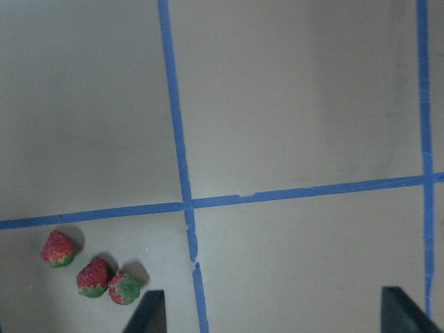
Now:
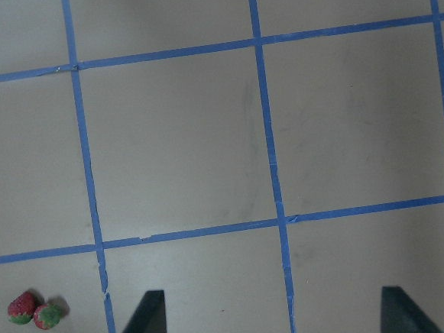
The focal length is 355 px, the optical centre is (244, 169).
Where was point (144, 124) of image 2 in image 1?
[250, 42]
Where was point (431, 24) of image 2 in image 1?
out of view
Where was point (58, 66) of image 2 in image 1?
out of view
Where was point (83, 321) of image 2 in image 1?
[167, 294]
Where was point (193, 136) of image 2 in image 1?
[317, 60]
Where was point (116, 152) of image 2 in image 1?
[211, 81]
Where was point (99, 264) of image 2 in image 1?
[188, 227]
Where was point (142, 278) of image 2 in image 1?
[241, 245]
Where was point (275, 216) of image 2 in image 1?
[420, 172]
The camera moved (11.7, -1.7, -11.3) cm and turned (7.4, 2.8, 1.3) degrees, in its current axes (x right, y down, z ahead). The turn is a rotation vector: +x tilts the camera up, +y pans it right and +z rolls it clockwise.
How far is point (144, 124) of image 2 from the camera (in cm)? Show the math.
Match in image 1: (250, 42)
Lens distortion: small
Corrected for the turn = (250, 42) rotated by (-7.4, -2.8, -1.3) degrees = (230, 92)
Parallax in x = 230 − 144 = 86 px
Pixels from centre = 230 − 244 = -14 px
Depth = (focal length × move right − pixels from centre × move ahead) / parallax = (355 × 11.7 − (-14) × (-11.3)) / 86 = (4153.5 − 158.2) / 86 = 3995.3 / 86 = 46.5 cm
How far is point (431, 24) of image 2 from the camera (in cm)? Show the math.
Match in image 1: out of view, so can't triangulate
Depth by eye ≈ 46.0 cm
